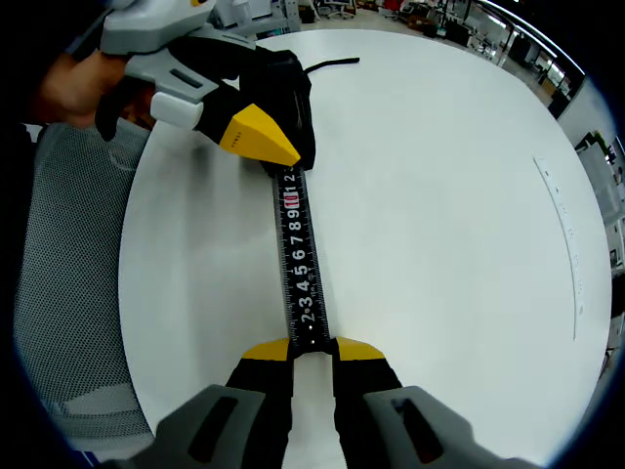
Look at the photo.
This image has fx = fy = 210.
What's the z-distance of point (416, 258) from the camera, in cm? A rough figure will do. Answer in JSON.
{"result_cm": 14}
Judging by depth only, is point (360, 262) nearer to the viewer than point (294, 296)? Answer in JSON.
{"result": false}
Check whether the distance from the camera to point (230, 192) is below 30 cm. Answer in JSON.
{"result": true}
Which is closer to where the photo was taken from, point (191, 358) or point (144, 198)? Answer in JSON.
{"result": "point (191, 358)"}
